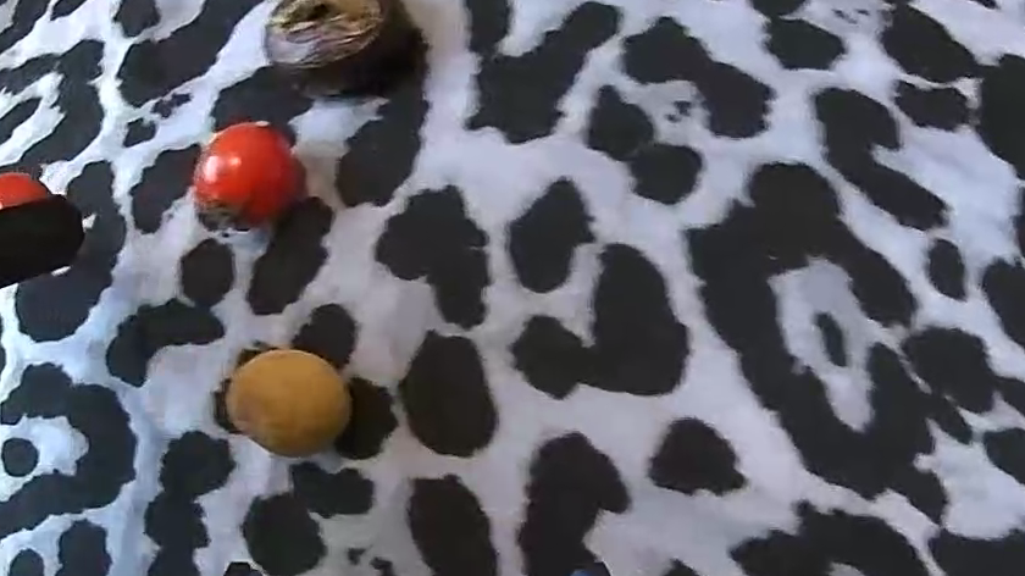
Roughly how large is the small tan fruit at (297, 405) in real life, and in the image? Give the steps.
True size: about 2.7 cm
Edge pixels: (239, 368), (339, 433)
Apparent size = sqrt((339 - 239)^2 + (433 - 368)^2) = 119 px
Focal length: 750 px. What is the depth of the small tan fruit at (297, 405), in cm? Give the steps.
Depth = focal length * true size / apparent size = 750 * 2.7 / 119 = 17.0 cm
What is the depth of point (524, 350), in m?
0.171
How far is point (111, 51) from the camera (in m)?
0.233
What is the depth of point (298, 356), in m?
0.169
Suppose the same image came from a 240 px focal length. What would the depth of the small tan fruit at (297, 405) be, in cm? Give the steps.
Depth = focal length * true size / apparent size = 240 * 2.7 / 119 = 5.4 cm
